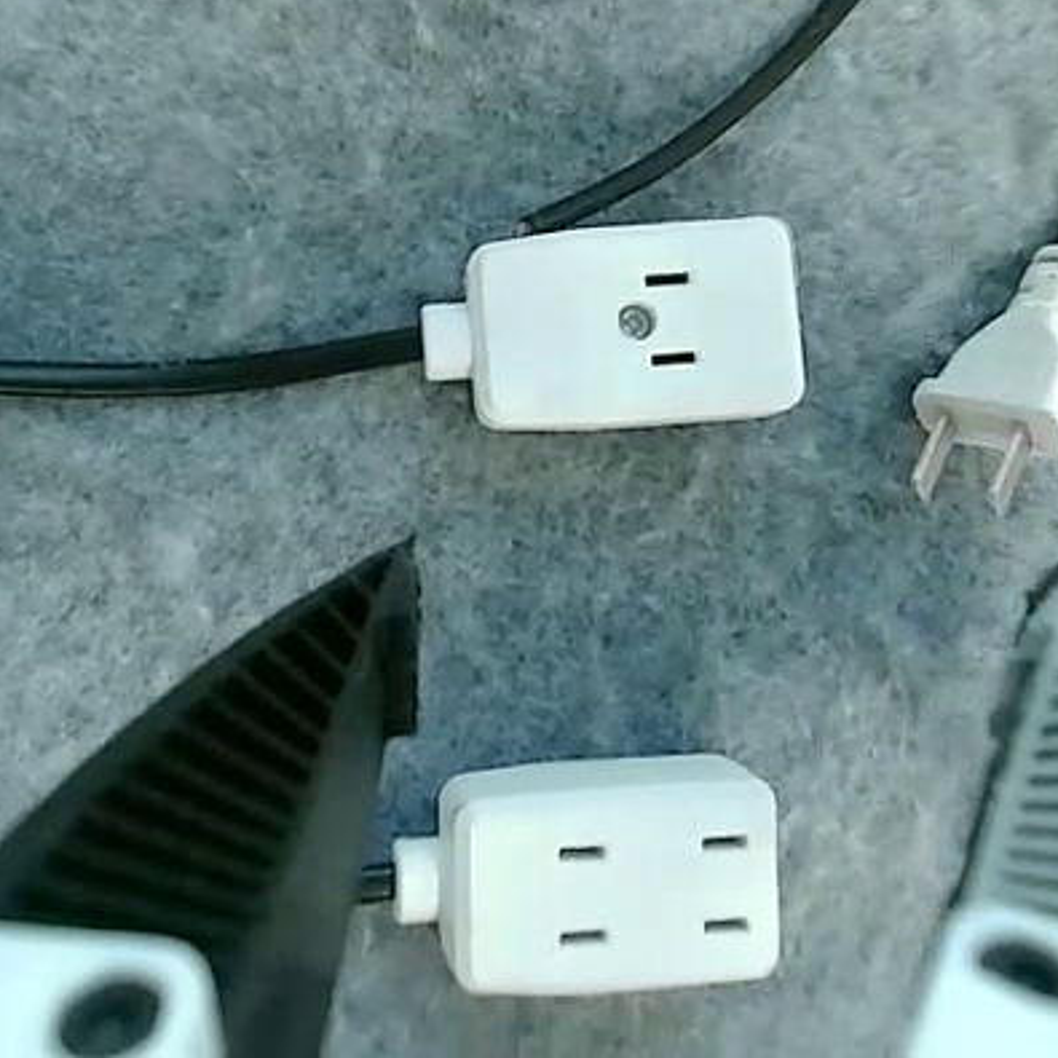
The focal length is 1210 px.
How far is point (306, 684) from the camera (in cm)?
11.1
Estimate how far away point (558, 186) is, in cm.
22.1
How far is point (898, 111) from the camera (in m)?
0.230
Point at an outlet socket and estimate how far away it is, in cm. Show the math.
Location: (609, 871)
Edge pixels: (396, 887), (779, 867)
Size in pixels = √((779 − 396)² + (887 − 867)²) = 384 px
Real size ≈ 5.7 cm
Distance = focal length × real size / size in pixels = 1210 × 5.7 / 384 = 18.0 cm
